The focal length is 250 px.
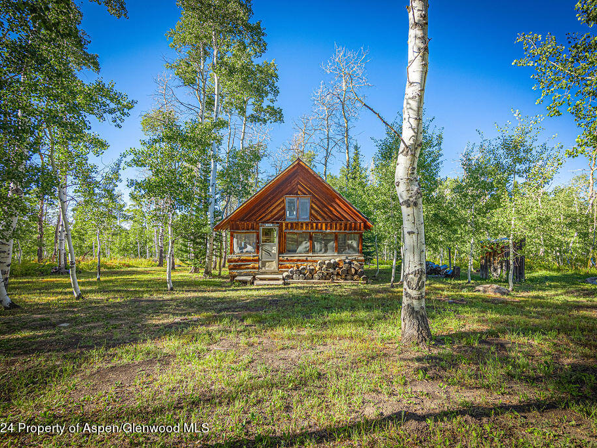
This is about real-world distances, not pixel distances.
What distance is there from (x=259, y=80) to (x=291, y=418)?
2457 cm

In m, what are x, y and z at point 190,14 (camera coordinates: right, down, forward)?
(-7.53, -14.66, 17.91)

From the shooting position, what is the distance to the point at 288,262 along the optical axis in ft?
58.9

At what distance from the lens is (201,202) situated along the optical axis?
593 inches

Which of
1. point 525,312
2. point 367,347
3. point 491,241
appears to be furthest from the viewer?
point 491,241

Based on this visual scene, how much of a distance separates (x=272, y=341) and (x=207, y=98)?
22.1m

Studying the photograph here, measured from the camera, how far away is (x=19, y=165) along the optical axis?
9909 millimetres

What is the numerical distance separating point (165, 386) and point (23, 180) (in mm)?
11300

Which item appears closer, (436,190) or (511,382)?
(511,382)

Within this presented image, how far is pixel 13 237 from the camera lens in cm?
1029

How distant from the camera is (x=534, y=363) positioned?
4559 mm

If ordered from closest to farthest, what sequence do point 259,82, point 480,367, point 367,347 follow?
point 480,367, point 367,347, point 259,82

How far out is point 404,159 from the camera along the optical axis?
5694 millimetres

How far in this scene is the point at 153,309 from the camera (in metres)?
9.46

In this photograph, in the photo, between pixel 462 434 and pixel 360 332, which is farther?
pixel 360 332

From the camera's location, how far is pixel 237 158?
75.2ft

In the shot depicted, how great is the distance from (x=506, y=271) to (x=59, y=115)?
26807mm

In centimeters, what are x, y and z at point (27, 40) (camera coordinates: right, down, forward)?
(-996, -676, 968)

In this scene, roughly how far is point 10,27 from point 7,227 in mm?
6959

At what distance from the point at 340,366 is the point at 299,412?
4.81 ft

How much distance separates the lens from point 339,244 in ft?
59.5

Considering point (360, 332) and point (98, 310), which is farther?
point (98, 310)

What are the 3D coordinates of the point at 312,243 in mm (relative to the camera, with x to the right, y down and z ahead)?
(1039, 1408, 18240)
